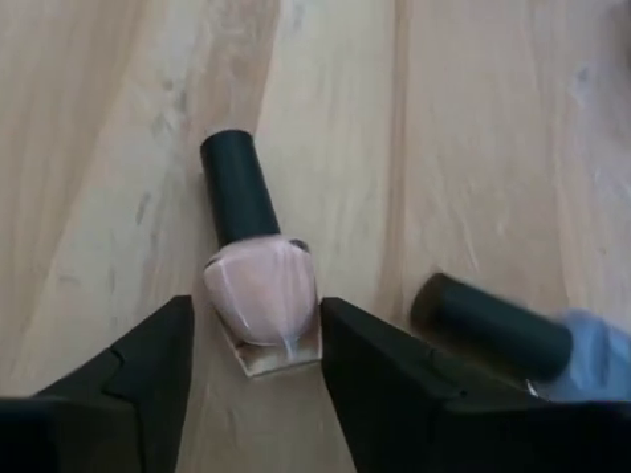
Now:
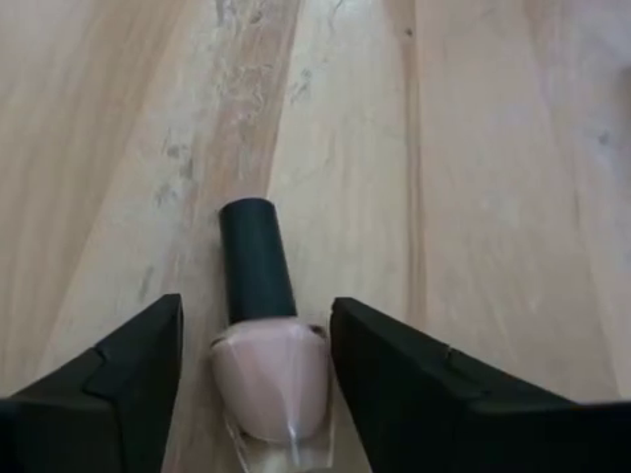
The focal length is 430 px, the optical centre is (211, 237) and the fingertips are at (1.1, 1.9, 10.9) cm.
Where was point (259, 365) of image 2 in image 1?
[249, 281]
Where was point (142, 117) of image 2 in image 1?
[136, 52]
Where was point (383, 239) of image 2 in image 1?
[366, 169]
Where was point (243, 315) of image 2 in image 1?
[231, 238]
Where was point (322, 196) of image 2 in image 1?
[310, 128]
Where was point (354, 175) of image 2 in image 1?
[341, 108]
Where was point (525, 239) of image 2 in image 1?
[499, 170]
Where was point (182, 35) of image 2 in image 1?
out of view
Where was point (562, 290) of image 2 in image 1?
[529, 215]
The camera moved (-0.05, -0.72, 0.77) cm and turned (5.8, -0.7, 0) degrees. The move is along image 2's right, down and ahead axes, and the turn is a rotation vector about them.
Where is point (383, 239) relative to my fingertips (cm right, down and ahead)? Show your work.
In image 1: (366, 169)
Lens distortion: small
With the camera's turn undone = (366, 169) rotated by (-5.8, 0.7, 0) degrees = (370, 213)
Shift in y = 213 - 239 = -26 px
Pixels from centre = 213 - 237 = -24 px
Depth = (focal length × move down - pixels from centre × move ahead) / shift = (430 × (-0.72) - (-24) × 0.77) / (-26) = (-309.6 - (-18.48)) / (-26) = -291.12 / (-26) = 11.2 cm
Right of the camera = (x - centre x) × depth / focal length = (383 - 211) × 11.2 / 430 = 4.5 cm
Down from the camera = (y - centre y) × depth / focal length = (239 - 237) × 11.2 / 430 = 0.1 cm
Offset = (right, down, depth) - fingertips = (4.5, 0.1, 11.2) - (1.1, 1.9, 10.9) = (3.4, -1.8, 0.3) cm
Between the fingers? maybe
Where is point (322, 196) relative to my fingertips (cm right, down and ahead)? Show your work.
In image 1: (310, 128)
Lens distortion: small
With the camera's turn undone = (310, 128) rotated by (-5.8, 0.7, 0) degrees = (313, 173)
Shift in y = 173 - 196 = -23 px
Pixels from centre = 173 - 237 = -64 px
Depth = (focal length × move down - pixels from centre × move ahead) / shift = (430 × (-0.72) - (-64) × 0.77) / (-23) = (-309.6 - (-49.28)) / (-23) = -260.32 / (-23) = 11.3 cm
Right of the camera = (x - centre x) × depth / focal length = (322 - 211) × 11.3 / 430 = 2.9 cm
Down from the camera = (y - centre y) × depth / focal length = (196 - 237) × 11.3 / 430 = -1.1 cm
Offset = (right, down, depth) - fingertips = (2.9, -1.1, 11.3) - (1.1, 1.9, 10.9) = (1.8, -3.0, 0.4) cm
Between the fingers? no
